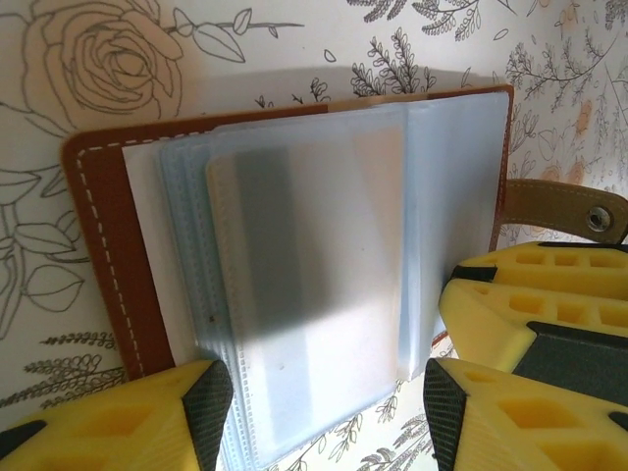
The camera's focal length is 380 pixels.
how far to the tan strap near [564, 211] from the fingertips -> 12.0 centimetres.
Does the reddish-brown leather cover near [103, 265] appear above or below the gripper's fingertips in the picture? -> The reddish-brown leather cover near [103, 265] appears above the gripper's fingertips in the picture.
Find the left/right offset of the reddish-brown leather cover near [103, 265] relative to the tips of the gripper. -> Roughly 4.4 centimetres to the left.
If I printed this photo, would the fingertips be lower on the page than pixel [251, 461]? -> No.
